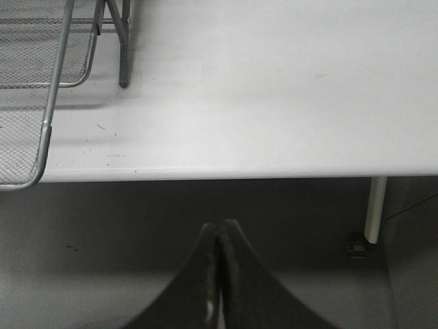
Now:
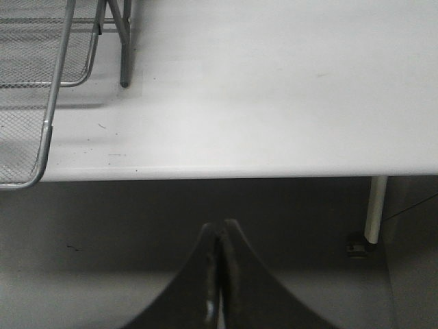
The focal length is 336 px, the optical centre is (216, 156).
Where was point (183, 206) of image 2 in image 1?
[182, 206]
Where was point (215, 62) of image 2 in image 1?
[215, 63]
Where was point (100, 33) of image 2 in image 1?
[99, 33]
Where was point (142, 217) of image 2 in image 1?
[142, 217]
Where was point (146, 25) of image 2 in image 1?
[145, 25]
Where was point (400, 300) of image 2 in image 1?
[400, 300]
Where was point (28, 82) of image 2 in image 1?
[27, 83]
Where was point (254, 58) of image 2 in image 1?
[254, 58]
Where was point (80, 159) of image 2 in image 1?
[79, 160]
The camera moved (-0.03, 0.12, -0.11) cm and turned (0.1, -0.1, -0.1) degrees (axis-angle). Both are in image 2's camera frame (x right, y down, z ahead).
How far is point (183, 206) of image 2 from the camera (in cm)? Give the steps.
Same point in image 1: (182, 206)
Lens distortion: small
Corrected for the turn = (182, 206) rotated by (-0.1, 0.1, 0.1) degrees = (182, 207)
Shift in x = 182 − 183 = -1 px, too small to triangulate
Depth by eye ≈ 110.4 cm
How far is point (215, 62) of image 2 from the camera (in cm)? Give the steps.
Same point in image 1: (215, 63)
Lens distortion: small
Corrected for the turn = (215, 63) rotated by (-0.1, 0.1, 0.1) degrees = (216, 64)
Shift in y = 64 − 62 = 2 px, too small to triangulate
Depth by eye ≈ 43.2 cm
